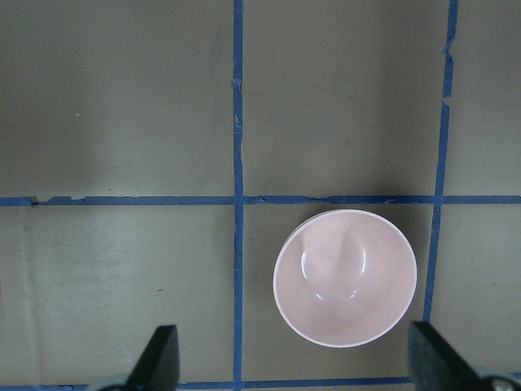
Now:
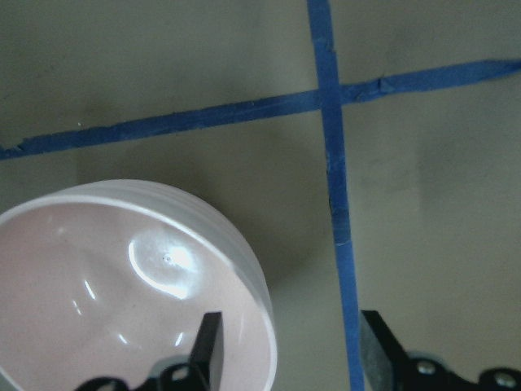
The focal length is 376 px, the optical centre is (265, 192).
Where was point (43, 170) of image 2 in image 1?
[92, 213]
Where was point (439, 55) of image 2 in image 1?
[282, 190]
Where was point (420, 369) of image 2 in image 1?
on the gripper
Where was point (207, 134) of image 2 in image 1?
[182, 207]
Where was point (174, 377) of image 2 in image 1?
on the gripper
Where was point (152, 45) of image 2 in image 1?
[166, 166]
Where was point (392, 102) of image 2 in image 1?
[264, 205]
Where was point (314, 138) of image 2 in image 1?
[230, 216]
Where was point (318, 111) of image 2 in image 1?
[233, 204]
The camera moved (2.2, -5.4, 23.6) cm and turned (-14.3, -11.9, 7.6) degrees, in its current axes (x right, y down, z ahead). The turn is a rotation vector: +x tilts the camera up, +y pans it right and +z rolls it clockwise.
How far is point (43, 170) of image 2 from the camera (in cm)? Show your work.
Match in image 1: (92, 213)
Lens distortion: small
With the camera's turn undone = (92, 213) rotated by (14.3, 11.9, -7.6) degrees = (176, 137)
Parallax in x = 176 - 43 = 133 px
Pixels from centre = 176 - 265 = -89 px
Depth = (focal length × move right - pixels from centre × move ahead) / parallax = (376 × 2.2 - (-89) × 23.6) / 133 = (827.2 - (-2100.4)) / 133 = 2927.6 / 133 = 22.0 cm
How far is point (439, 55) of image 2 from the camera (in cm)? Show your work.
Match in image 1: (282, 190)
Lens distortion: small
With the camera's turn undone = (282, 190) rotated by (14.3, 11.9, -7.6) degrees = (357, 84)
Parallax in x = 357 - 439 = -82 px
Pixels from centre = 357 - 265 = 92 px
Depth = (focal length × move right - pixels from centre × move ahead) / parallax = (376 × 2.2 - 92 × 23.6) / (-82) = (827.2 - 2171.2) / (-82) = -1344 / (-82) = 16.4 cm
